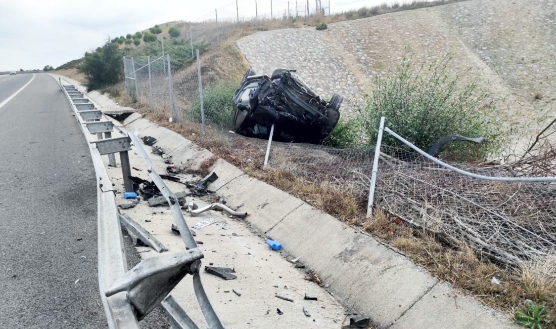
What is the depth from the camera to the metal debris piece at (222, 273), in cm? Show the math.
Opposite edges: (206, 272), (235, 274)
Real span across the view ≈ 30.2 cm
Apparent span = √((235 - 206)² + (274 - 272)²) = 29 px
Focal length ≈ 420 px
Depth = focal length × real span / apparent span = 420 × 30.2 / 29 = 437.4 cm
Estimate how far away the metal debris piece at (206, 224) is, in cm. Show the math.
Opposite edges: (193, 228), (214, 219)
Real span across the view ≈ 33.0 cm
Apparent span = √((214 - 193)² + (228 - 219)²) = 23 px
Depth = focal length × real span / apparent span = 420 × 33.0 / 23 = 602.6 cm
